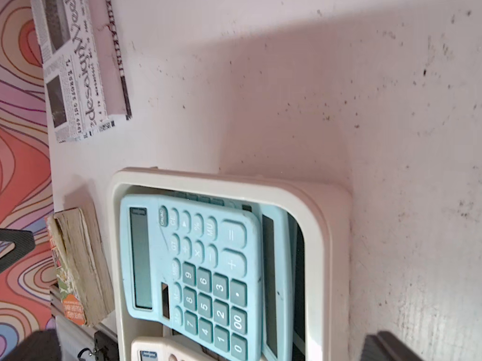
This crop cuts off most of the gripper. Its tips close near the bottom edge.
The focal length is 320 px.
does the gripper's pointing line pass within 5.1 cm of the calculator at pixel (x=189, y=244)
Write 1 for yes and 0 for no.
0
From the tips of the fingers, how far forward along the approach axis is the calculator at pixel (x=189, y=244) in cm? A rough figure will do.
15 cm.
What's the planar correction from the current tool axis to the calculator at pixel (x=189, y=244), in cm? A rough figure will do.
3 cm to the left, then 9 cm down.
